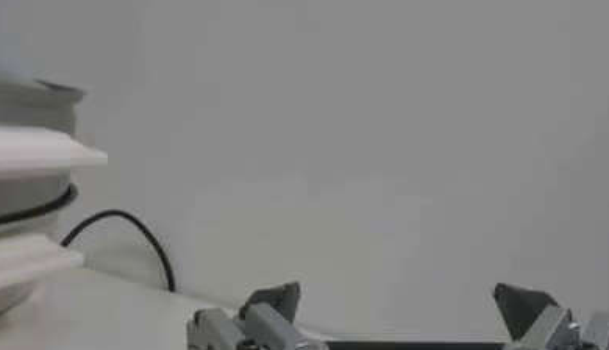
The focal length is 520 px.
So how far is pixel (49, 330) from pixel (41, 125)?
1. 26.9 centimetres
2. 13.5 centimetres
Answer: 1
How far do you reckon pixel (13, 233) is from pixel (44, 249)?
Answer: 1.8 centimetres.
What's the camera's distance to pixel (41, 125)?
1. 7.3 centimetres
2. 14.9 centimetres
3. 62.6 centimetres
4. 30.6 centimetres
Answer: 4
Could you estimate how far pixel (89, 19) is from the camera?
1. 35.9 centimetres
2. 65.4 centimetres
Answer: 2
